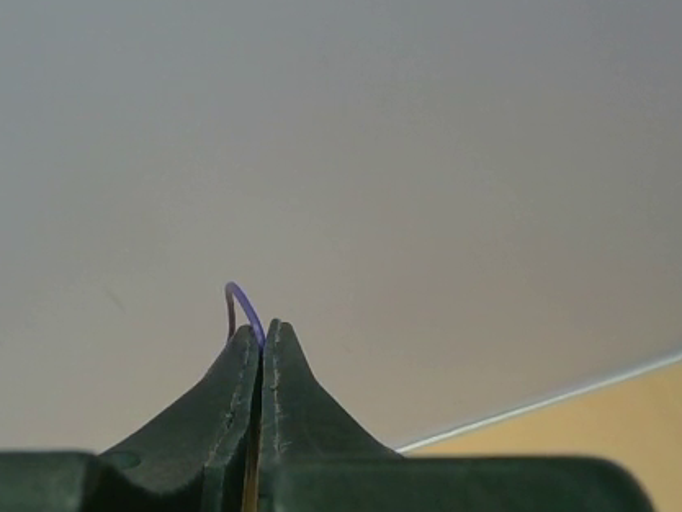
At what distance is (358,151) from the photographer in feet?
1.540

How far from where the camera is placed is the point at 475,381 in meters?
0.653

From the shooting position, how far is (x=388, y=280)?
554mm

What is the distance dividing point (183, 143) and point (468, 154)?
8.11 inches

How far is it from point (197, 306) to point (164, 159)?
5.88 inches

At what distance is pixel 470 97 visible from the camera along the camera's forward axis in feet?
1.478

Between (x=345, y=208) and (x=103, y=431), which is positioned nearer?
(x=345, y=208)

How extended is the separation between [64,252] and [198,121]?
0.537ft

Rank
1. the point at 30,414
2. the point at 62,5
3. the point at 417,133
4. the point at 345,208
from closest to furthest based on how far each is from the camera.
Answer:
the point at 62,5, the point at 417,133, the point at 345,208, the point at 30,414

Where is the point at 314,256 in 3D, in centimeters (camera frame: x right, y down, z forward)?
(-2.2, 0.0, 52.9)

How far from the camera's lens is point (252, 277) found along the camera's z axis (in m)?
0.537

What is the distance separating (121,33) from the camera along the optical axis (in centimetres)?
39.4

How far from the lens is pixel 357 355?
613mm

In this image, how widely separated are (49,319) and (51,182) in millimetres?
148

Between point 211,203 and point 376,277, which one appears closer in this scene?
point 211,203

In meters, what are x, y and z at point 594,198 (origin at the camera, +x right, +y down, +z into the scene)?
(0.196, -0.045, 0.519)

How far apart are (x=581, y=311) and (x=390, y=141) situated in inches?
10.30

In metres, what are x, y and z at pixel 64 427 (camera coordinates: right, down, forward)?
(-0.286, 0.178, 0.645)

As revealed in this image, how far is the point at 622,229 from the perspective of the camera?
0.542 metres

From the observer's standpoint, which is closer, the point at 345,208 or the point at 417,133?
the point at 417,133

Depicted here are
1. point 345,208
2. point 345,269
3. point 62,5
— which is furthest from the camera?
point 345,269

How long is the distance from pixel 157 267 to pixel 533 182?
30.4cm

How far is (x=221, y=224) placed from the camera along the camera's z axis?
50.0cm
